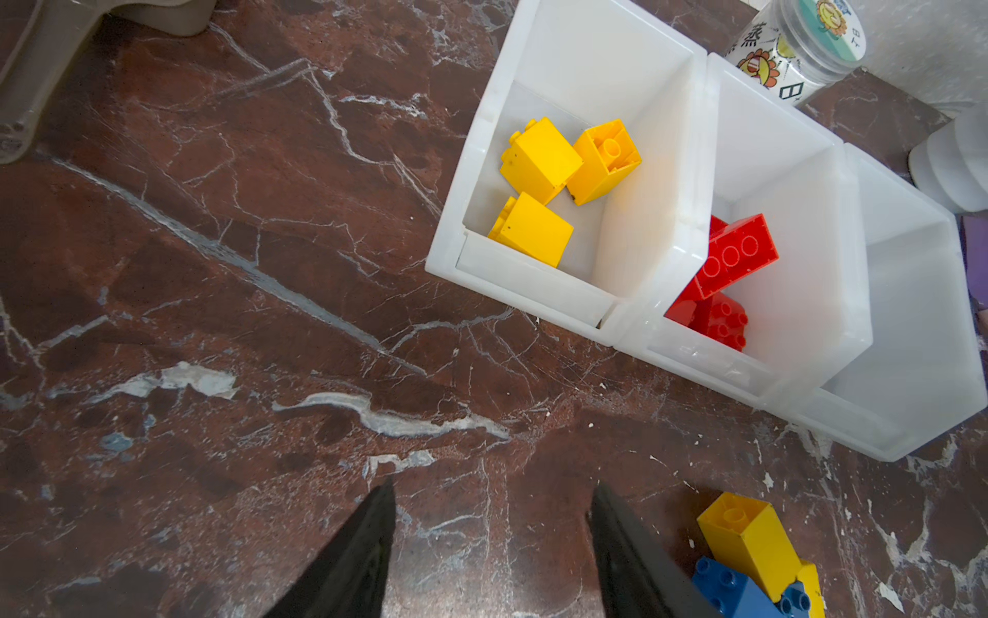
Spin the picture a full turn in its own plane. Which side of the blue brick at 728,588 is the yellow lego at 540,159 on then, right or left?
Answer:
Left.
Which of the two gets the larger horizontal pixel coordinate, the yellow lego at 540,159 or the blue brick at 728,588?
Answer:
The blue brick.
